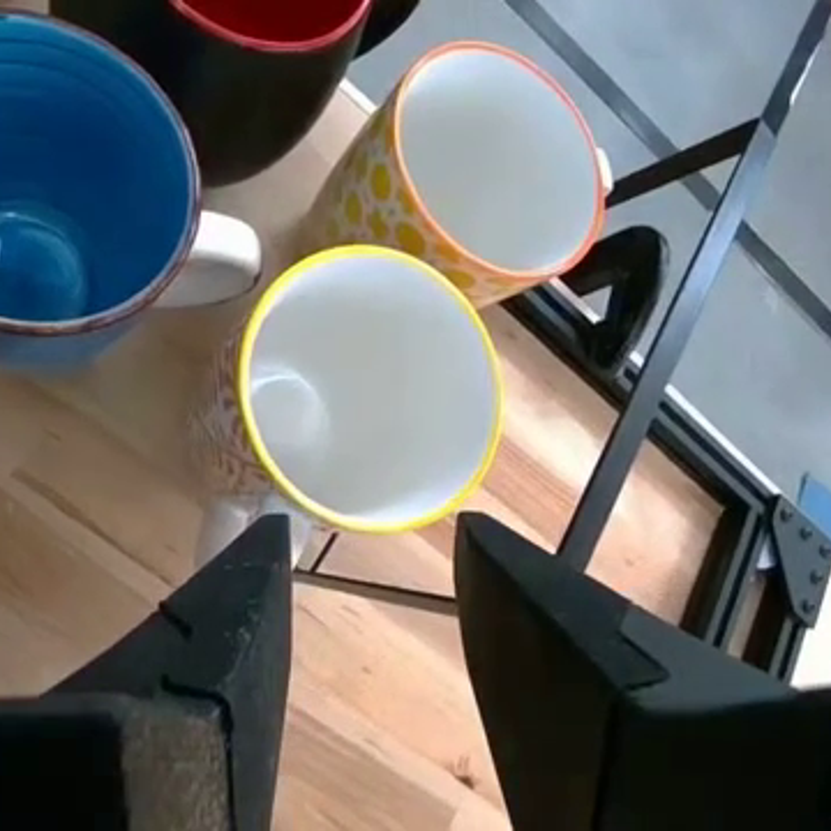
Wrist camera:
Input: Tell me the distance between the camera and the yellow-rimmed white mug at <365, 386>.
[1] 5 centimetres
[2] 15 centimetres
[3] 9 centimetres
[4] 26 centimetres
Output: 4
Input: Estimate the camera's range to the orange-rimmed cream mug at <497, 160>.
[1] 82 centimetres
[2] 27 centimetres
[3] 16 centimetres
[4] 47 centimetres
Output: 2
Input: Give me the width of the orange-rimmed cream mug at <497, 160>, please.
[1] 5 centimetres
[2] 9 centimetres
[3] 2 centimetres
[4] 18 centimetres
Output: 2
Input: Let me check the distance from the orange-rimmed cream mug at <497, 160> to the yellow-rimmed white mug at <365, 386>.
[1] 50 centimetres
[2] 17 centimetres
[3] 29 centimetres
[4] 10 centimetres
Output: 4
